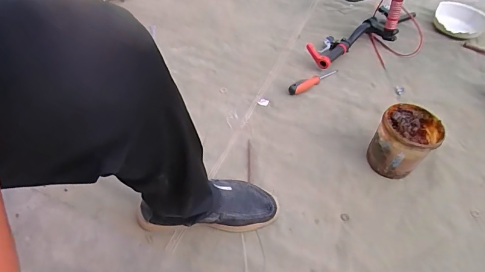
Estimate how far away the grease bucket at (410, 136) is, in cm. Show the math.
Opposite edges: (373, 170), (431, 112)
Physical size parallel to the image plane ≈ 18.4 cm
Size in the image = √((431 − 373)² + (170 − 112)²) = 82 px
Focal length ≈ 340 px
Distance from the camera = focal length × physical size ÷ size in the image = 340 × 18.4 ÷ 82 = 76.3 cm
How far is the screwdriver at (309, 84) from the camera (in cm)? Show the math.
Opposite edges: (288, 92), (336, 70)
Physical size parallel to the image plane ≈ 14.9 cm
Size in the image = √((336 − 288)² + (92 − 70)²) = 53 px
Distance from the camera = focal length × physical size ÷ size in the image = 340 × 14.9 ÷ 53 = 95.6 cm
